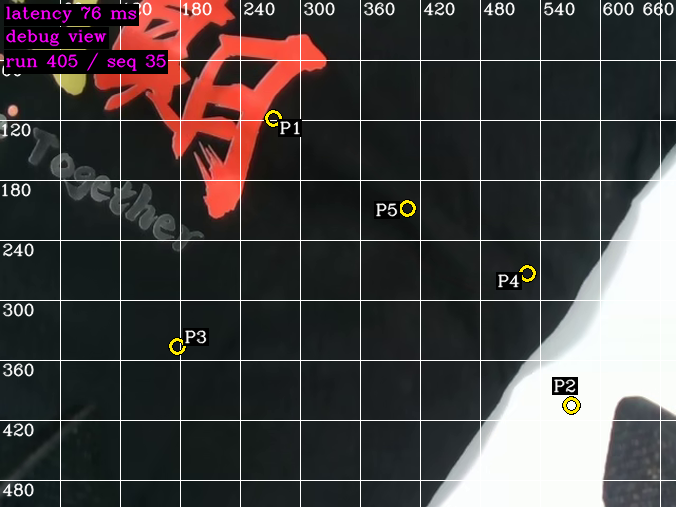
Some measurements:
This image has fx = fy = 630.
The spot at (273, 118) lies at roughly 20.7 centimeters from the camera.
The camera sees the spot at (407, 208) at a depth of 20.6 centimeters.
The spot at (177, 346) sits 22.3 centimeters from the camera.
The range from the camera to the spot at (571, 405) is 20.6 centimeters.
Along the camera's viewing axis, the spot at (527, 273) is 20.3 centimeters out.
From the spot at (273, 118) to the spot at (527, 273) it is 9.5 centimeters.
